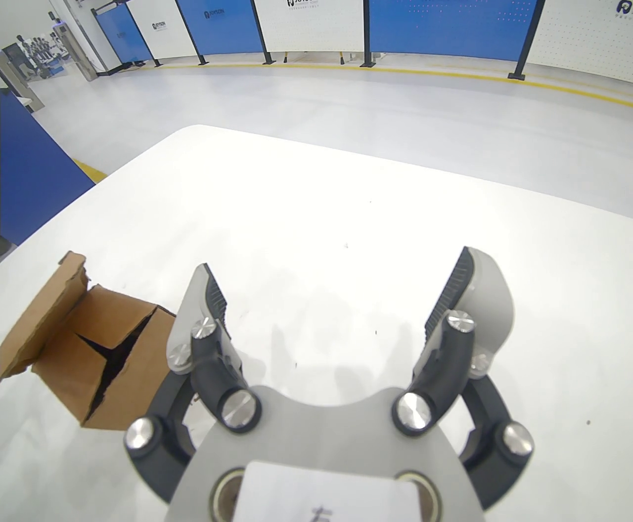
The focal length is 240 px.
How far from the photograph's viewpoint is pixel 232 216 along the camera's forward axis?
33.8cm

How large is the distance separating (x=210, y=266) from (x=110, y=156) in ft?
9.455

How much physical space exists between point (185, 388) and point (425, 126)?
2088 millimetres

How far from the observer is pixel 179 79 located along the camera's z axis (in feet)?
11.276

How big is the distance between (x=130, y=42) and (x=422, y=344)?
7098mm

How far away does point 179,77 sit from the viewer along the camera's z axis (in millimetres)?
3506

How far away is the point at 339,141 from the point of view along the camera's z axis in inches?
69.75

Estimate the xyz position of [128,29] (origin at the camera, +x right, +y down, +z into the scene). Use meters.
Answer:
(-3.881, -4.251, 3.938)

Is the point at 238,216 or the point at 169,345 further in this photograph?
the point at 238,216

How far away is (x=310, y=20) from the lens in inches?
105.00

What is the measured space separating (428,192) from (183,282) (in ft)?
1.115

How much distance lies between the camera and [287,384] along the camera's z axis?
0.202 m

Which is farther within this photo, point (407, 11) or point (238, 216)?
point (407, 11)

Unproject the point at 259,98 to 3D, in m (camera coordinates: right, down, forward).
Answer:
(-0.759, -1.684, 2.514)

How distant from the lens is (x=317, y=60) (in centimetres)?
317.9

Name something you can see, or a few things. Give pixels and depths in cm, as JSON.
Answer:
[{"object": "table", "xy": [317, 208], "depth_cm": 33.1}]

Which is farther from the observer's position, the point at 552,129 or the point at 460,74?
the point at 460,74

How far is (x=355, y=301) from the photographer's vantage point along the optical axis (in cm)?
24.3
